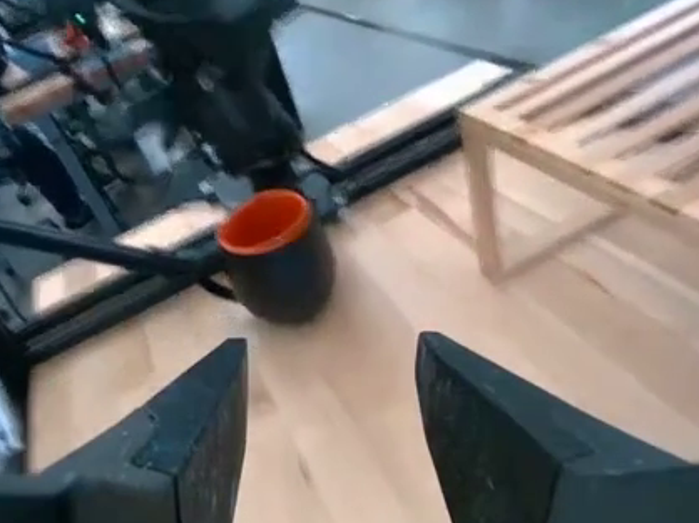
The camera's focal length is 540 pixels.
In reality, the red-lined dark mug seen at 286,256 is 10 centimetres wide.
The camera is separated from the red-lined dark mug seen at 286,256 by 47 centimetres.
